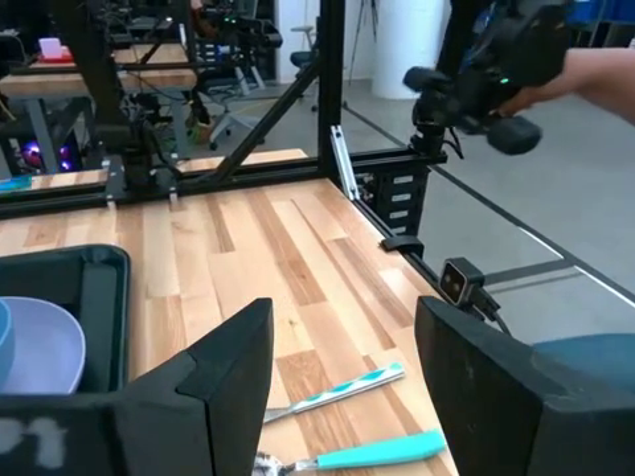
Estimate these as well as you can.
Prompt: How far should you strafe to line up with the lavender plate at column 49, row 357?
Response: 27.6 cm left

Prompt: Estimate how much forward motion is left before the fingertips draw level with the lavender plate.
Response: 26.9 cm

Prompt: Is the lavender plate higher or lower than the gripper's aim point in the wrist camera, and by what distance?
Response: 20.3 cm down

